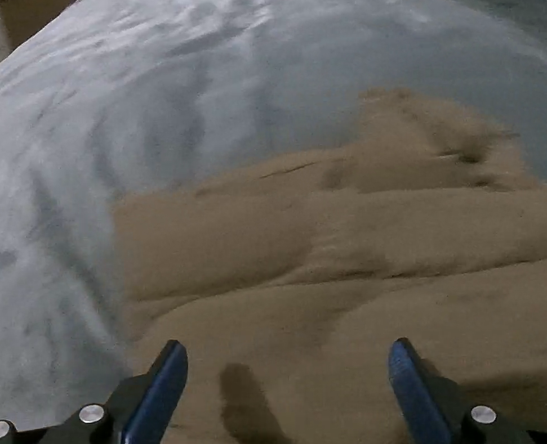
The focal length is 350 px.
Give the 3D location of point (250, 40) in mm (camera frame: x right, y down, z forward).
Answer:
(-34, -273, 471)

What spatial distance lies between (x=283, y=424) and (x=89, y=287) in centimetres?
17.0

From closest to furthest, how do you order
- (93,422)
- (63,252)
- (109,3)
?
1. (93,422)
2. (63,252)
3. (109,3)

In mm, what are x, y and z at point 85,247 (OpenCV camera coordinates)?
(-146, 17, 243)

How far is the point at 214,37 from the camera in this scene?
0.476m

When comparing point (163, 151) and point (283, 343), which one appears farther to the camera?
point (163, 151)

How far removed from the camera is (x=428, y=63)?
18.23 inches

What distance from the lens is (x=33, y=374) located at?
0.178 metres

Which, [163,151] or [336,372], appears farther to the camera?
[163,151]

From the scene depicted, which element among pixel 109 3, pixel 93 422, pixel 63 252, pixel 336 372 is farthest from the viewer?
pixel 109 3

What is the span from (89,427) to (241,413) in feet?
0.297

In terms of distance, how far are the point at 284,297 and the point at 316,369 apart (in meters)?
0.039

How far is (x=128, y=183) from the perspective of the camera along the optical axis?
0.284 metres

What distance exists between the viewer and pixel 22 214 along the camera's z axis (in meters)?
0.259

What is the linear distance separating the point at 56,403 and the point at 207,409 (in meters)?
0.114

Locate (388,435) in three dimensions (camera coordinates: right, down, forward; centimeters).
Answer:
(4.7, 8.6, 11.7)

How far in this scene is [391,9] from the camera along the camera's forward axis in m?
0.642

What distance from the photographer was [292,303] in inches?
6.43

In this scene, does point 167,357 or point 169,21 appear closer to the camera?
point 167,357

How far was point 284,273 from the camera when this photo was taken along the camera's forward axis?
0.179m

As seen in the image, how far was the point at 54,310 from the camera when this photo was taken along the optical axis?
20.9 cm

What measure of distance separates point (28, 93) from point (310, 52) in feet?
1.350

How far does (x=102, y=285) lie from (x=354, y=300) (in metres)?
0.174
